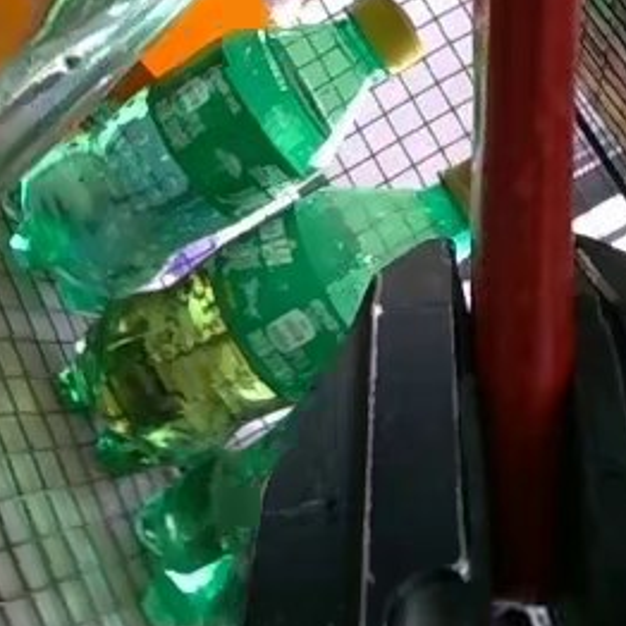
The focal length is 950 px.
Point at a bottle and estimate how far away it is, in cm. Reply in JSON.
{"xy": [218, 139], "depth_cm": 31.9}
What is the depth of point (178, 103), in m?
0.322
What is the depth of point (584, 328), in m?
0.077
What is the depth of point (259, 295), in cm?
29.3
